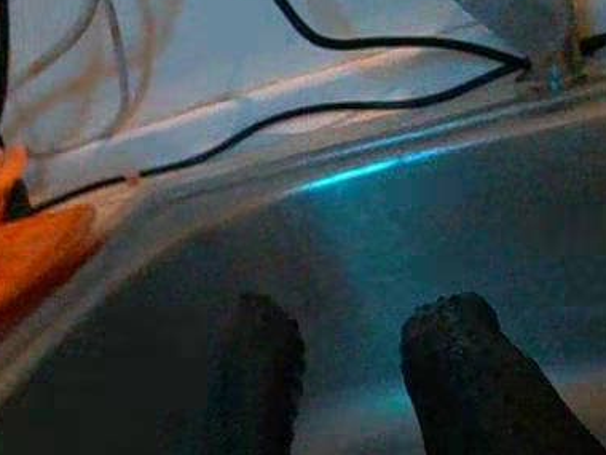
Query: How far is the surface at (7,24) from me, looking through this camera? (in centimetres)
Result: The distance from the camera to the surface at (7,24) is 38.1 centimetres.
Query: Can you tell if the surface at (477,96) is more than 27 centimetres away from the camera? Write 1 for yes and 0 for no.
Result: 1
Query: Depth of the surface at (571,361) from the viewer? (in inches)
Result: The camera sees the surface at (571,361) at a depth of 14.4 inches.
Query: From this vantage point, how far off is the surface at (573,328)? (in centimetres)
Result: The surface at (573,328) is at a depth of 35.9 centimetres.
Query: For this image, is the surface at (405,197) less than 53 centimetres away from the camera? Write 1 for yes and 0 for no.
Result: 1
